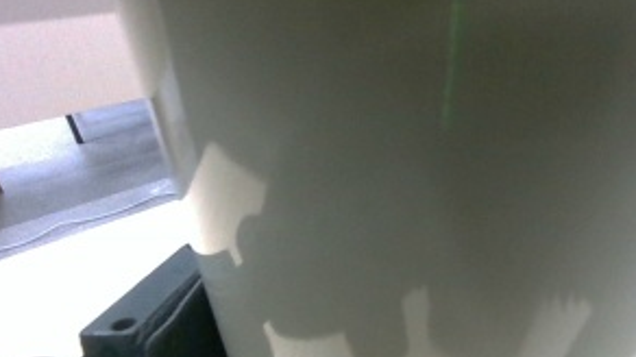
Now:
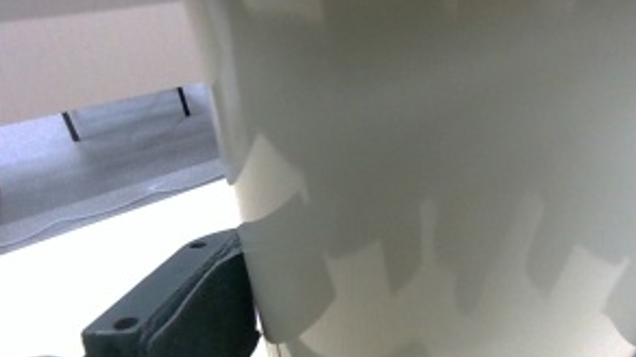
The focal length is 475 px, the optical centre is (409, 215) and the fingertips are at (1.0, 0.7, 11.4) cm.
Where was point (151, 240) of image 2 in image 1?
[152, 241]
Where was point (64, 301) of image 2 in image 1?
[57, 306]
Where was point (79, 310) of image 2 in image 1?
[71, 316]
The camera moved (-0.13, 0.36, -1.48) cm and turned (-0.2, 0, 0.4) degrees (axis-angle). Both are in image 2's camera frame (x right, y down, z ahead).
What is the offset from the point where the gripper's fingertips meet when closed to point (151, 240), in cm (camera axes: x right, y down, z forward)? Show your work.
In image 1: (152, 241)
Lens distortion: small
With the camera's turn undone = (152, 241) rotated by (0.2, 0, -0.4) degrees = (152, 241)
Disparity in x = 152 - 151 = 1 px, too small to triangulate
Depth ~ 30.6 cm
Right of the camera ~ -16.8 cm
Down from the camera ~ 1.6 cm
From the fingertips = (right, down, depth) - fingertips = (-16.8, 1.6, 30.6) - (1.0, 0.7, 11.4) = (-17.8, 0.9, 19.2) cm
Between the fingers? no
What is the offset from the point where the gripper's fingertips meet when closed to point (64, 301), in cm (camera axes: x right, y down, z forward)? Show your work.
In image 1: (57, 306)
Lens distortion: small
With the camera's turn undone = (57, 306) rotated by (0.2, 0, -0.4) degrees = (58, 307)
Disparity in x = 58 - 64 = -6 px, too small to triangulate
Depth ~ 25.9 cm
Right of the camera ~ -19.1 cm
Down from the camera ~ 4.7 cm
From the fingertips = (right, down, depth) - fingertips = (-19.1, 4.7, 25.9) - (1.0, 0.7, 11.4) = (-20.1, 4.0, 14.5) cm
Between the fingers? no
